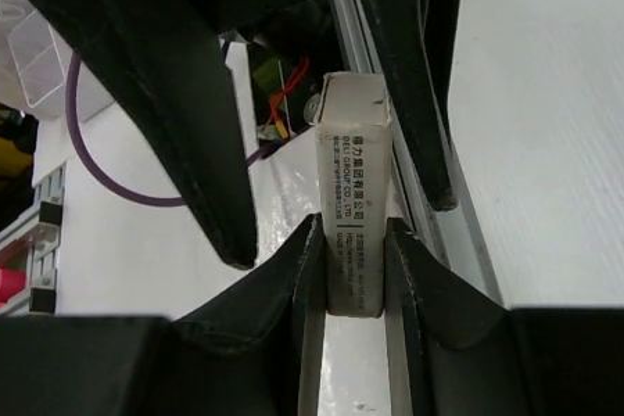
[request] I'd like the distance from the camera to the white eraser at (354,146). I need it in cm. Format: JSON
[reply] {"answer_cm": 11.4}
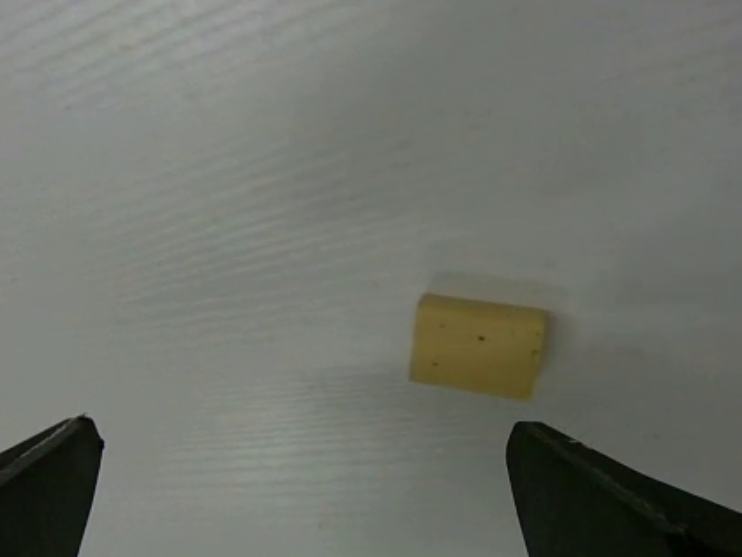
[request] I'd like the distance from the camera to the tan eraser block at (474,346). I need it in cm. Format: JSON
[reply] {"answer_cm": 17.7}
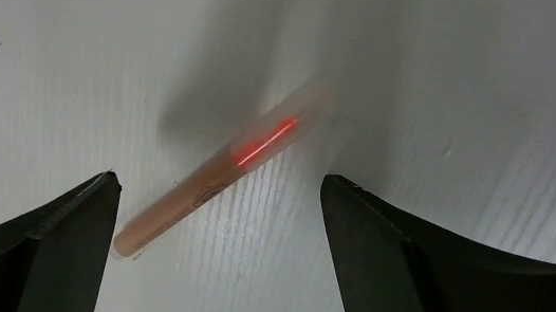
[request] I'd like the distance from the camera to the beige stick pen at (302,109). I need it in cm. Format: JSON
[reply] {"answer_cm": 14.5}
